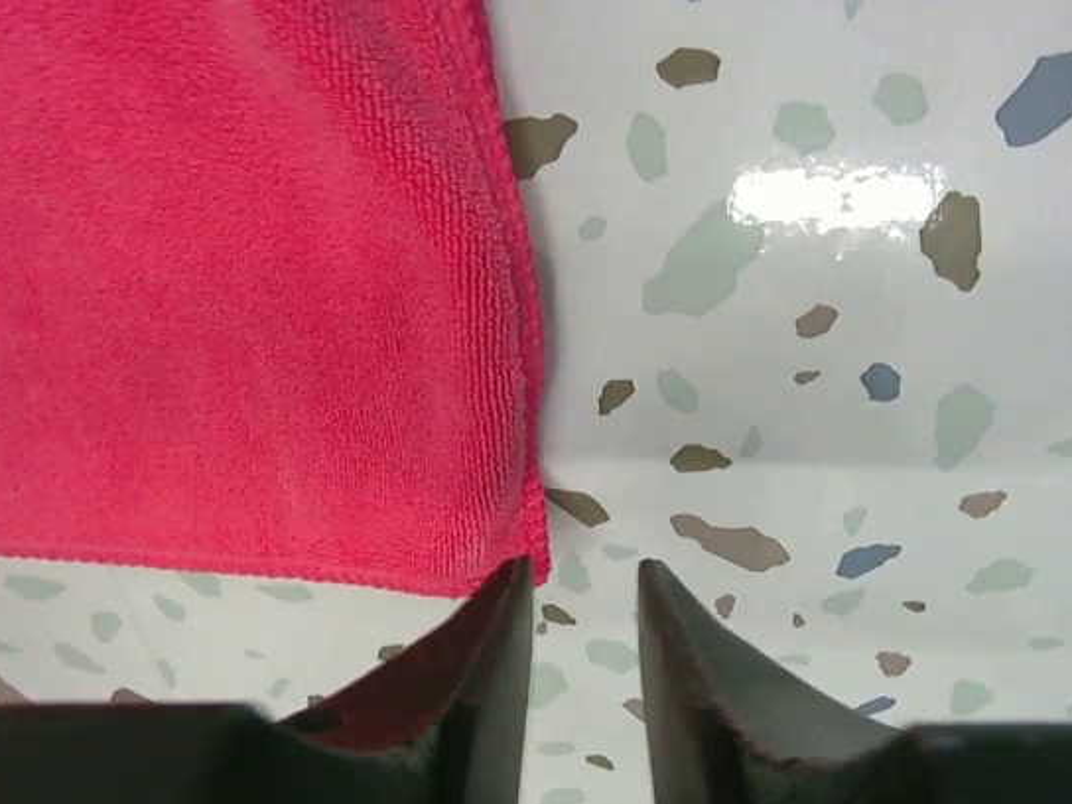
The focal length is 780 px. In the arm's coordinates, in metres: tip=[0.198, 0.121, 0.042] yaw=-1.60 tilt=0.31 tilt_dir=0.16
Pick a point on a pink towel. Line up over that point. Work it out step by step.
Pink towel: pixel (245, 304)
Spot straight below the gripper: (595, 476)
Offset right in the picture ≈ -0.069 m
Offset up in the picture ≈ 0.043 m
Picture right, in the arm's axes = (cos(yaw), sin(yaw)) = (cos(-1.60), sin(-1.60)) = (-0.029, -1.000)
Picture up, in the arm's axes = (-sin(yaw), cos(yaw)) = (1.000, -0.029)
Move = offset right × picture right + offset up × picture up = -0.069 × (-0.029, -1.000) + 0.043 × (1.000, -0.029) = (0.045, 0.068) m
Target = tip + move = (0.198, 0.121) + (0.045, 0.068) = (0.243, 0.189) m
Length of the move = √(0.045² + 0.068²) = 0.082 m
Lined up already (within 0.02 m)? 0.082 ≥ 0.02, so no
